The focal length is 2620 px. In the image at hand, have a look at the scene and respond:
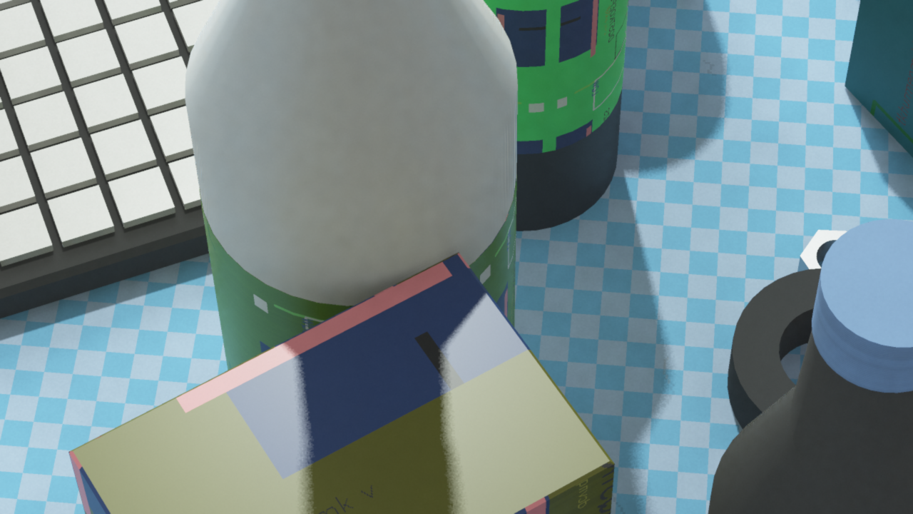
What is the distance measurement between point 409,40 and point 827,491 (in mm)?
130

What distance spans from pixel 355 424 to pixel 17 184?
248mm

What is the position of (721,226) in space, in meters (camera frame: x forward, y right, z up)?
(0.800, 0.081, 0.009)

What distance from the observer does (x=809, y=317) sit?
2.506 feet

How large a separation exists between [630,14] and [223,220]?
0.276 m

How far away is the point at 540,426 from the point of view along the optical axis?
1.888 feet

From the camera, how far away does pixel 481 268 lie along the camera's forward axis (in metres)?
0.619

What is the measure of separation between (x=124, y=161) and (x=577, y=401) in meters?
0.156

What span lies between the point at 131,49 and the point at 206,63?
0.240 meters

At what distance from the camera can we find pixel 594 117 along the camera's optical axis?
0.765m

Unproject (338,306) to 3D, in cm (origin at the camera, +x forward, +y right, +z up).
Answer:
(60.7, -2.7, -1.1)

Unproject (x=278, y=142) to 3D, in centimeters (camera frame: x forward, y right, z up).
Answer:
(57.0, -3.9, 2.5)

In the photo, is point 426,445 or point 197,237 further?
point 197,237

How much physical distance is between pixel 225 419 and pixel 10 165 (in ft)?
0.791

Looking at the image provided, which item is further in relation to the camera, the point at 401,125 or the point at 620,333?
the point at 620,333

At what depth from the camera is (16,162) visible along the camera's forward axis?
2.608ft

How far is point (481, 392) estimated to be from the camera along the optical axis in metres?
0.580

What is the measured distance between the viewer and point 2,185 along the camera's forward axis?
790 mm

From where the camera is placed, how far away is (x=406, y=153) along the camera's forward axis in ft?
1.873

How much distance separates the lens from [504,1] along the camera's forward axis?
709 mm
